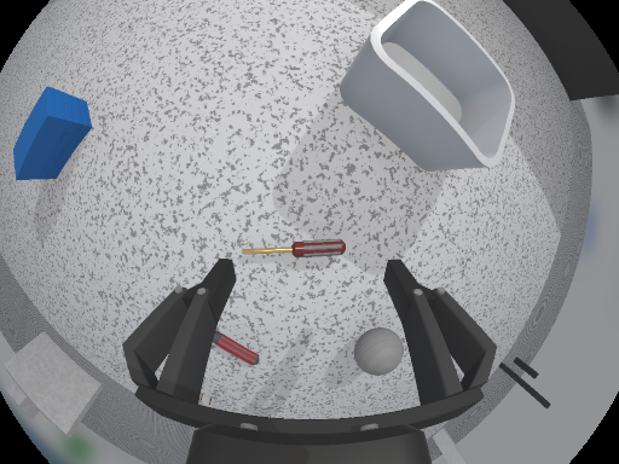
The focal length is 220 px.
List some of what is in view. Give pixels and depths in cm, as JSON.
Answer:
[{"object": "bin", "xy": [444, 77], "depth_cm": 16.7}, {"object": "screwdriver", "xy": [306, 248], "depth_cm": 17.9}, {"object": "ball", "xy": [379, 351], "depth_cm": 17.6}]

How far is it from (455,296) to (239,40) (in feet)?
1.276

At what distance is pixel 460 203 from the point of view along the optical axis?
0.208 m

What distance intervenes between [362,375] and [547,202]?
47.5 centimetres

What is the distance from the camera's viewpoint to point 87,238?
0.161 meters

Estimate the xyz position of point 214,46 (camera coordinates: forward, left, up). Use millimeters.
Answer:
(146, 95, 187)

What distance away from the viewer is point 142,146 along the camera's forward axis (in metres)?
0.156

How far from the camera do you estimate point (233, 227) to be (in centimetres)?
18.3

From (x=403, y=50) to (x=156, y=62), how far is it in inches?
10.62

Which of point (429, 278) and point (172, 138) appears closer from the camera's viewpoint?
point (172, 138)

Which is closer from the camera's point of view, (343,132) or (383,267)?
(343,132)

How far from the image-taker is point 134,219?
16.8cm

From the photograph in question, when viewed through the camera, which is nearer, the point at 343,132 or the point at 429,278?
the point at 343,132

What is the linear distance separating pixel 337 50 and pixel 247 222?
7.65 inches

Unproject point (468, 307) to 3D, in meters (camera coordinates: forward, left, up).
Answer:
(0.241, -0.229, -0.109)

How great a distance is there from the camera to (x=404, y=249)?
207 mm

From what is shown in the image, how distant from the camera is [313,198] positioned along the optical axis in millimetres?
187

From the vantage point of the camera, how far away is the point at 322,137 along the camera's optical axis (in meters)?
0.178
